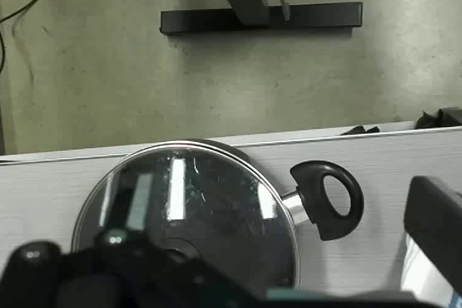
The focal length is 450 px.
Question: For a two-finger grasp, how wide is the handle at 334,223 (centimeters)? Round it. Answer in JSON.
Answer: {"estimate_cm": 6}

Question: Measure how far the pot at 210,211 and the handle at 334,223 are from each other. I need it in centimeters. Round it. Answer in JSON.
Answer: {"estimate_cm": 13}

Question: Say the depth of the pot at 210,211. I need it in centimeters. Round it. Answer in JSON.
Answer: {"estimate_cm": 51}

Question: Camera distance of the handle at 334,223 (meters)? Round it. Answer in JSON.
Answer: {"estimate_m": 0.45}

